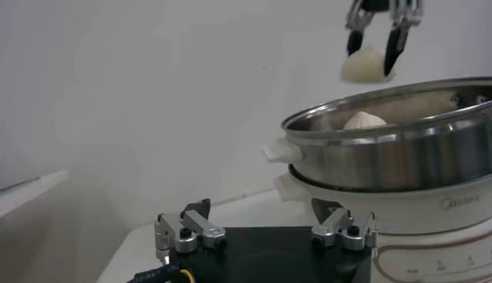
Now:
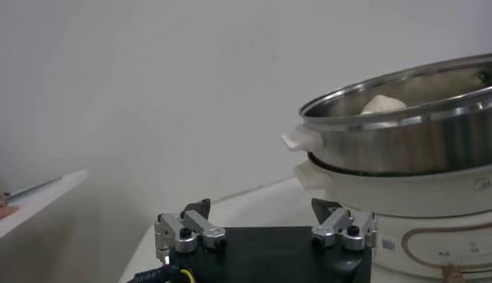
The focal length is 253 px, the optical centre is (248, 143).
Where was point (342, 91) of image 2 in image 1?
[325, 106]
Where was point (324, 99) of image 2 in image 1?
[307, 113]
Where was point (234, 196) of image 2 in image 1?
[218, 203]
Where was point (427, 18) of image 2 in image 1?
[412, 40]
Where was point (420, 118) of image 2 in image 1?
[395, 136]
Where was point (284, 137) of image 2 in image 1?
[265, 148]
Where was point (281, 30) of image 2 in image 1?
[272, 42]
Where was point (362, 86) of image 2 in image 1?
[345, 102]
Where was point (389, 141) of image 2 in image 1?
[364, 158]
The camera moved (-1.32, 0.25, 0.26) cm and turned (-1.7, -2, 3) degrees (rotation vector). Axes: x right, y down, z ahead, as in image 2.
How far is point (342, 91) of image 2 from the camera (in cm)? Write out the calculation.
In image 1: (325, 106)
Lens distortion: small
Corrected for the turn = (325, 106) rotated by (1.7, 2, -3) degrees = (333, 94)
Shift in x = 333 − 342 = -9 px, too small to triangulate
Estimated depth ≈ 46.8 cm
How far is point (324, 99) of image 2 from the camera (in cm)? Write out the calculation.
In image 1: (307, 113)
Lens distortion: small
Corrected for the turn = (307, 113) rotated by (1.7, 2, -3) degrees = (315, 102)
Shift in x = 315 − 324 = -9 px, too small to triangulate
Estimated depth ≈ 45.6 cm
